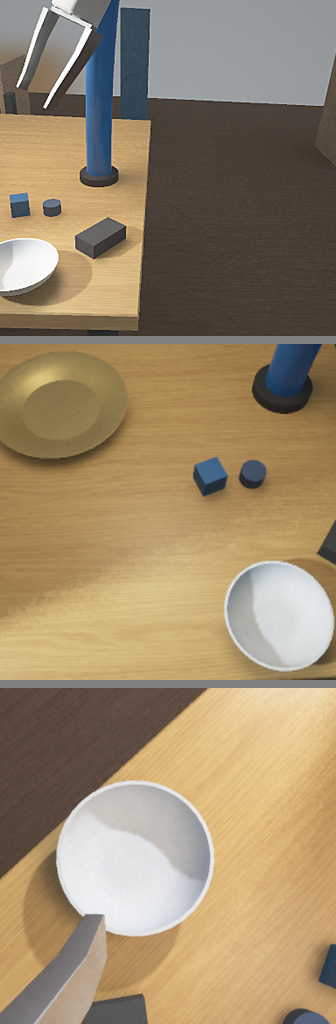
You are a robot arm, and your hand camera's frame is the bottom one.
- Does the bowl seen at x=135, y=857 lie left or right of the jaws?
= left
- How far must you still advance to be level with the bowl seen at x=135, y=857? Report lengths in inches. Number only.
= 10.0
